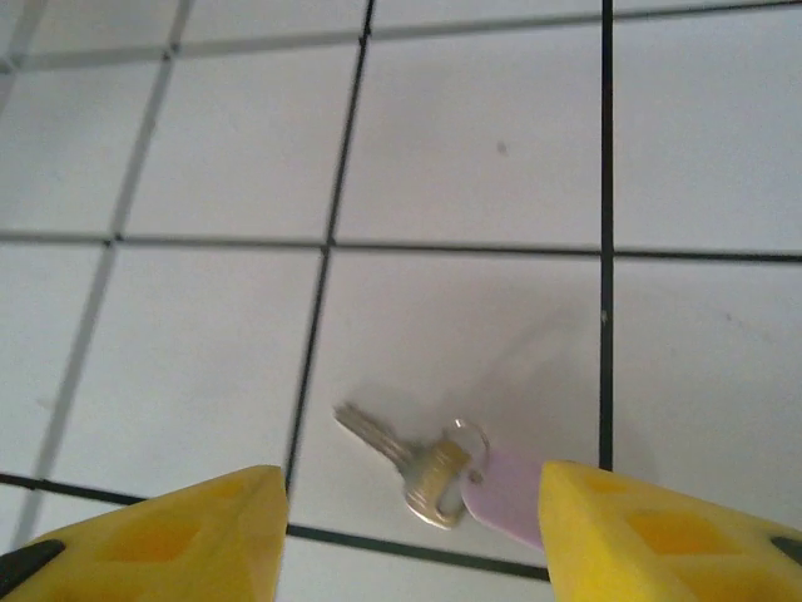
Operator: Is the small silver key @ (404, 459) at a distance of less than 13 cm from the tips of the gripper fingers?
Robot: yep
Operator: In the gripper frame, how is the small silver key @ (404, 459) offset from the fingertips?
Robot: left: 0.1 cm, then down: 4.2 cm, then forward: 5.2 cm
